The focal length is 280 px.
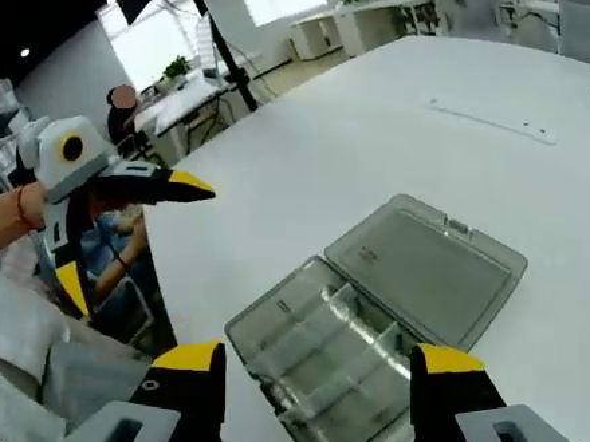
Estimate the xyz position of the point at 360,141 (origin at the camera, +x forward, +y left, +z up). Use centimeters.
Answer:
(46.9, -11.1, 13.9)

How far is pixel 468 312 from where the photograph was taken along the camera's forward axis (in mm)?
188

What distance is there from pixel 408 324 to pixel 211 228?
35.0cm

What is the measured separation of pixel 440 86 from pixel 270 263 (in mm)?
527

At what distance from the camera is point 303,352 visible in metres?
0.245

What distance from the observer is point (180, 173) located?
26.0 cm

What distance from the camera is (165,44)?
3775 millimetres

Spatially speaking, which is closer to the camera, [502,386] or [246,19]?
[502,386]

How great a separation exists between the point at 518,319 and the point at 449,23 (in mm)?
2127

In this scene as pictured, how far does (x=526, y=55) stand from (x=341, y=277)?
0.889 meters

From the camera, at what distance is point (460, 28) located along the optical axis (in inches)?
53.69

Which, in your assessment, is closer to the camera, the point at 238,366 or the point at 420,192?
the point at 238,366

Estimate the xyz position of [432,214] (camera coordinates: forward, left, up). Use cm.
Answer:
(26.5, -13.9, 0.6)

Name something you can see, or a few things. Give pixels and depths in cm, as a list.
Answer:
- box (358,322): 24.9 cm

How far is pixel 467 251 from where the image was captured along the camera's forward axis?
0.229 metres

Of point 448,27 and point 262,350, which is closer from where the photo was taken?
point 262,350

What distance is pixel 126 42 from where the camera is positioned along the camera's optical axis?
11.303 ft

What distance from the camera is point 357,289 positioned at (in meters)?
0.232
